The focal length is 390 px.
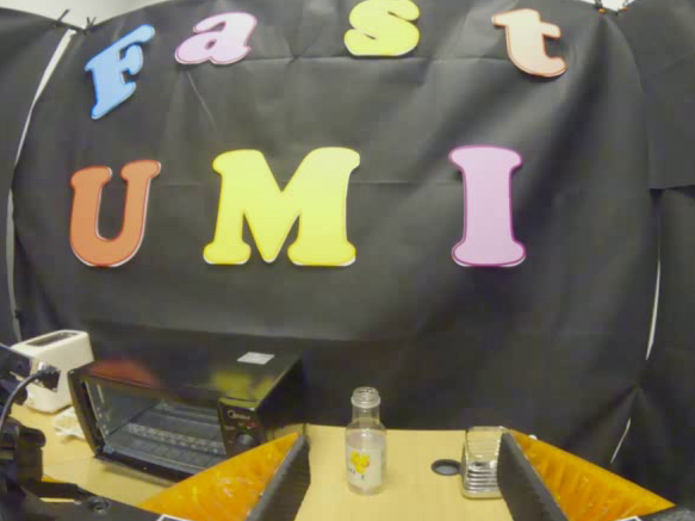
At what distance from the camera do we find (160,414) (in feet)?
2.10

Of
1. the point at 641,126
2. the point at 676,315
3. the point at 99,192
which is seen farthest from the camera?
the point at 99,192

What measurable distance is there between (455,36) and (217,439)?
1.15 meters

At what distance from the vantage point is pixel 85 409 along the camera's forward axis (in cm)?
47.6

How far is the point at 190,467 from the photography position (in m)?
0.49

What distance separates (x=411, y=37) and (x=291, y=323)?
0.86 metres

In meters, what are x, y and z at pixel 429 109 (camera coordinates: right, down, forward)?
(0.178, -0.402, 0.812)

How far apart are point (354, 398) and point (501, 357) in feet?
1.41

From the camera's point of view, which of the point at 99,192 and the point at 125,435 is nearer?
the point at 125,435

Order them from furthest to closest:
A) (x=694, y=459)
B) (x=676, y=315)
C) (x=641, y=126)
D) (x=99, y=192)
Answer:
1. (x=99, y=192)
2. (x=641, y=126)
3. (x=676, y=315)
4. (x=694, y=459)

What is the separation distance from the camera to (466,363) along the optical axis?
78.7cm

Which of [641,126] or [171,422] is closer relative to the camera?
[171,422]

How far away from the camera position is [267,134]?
86.3cm

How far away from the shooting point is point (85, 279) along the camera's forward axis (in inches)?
34.64

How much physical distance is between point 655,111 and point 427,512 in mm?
1111

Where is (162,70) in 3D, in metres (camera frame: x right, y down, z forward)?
(-0.540, -0.611, 0.863)

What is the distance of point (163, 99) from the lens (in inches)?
34.12

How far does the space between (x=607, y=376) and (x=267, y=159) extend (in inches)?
39.45

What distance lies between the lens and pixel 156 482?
489 millimetres

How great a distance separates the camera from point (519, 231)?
2.553 feet

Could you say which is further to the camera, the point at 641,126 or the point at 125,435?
the point at 641,126

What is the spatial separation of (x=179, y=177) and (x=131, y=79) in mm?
422

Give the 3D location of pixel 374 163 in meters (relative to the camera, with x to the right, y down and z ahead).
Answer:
(0.056, -0.245, 0.830)
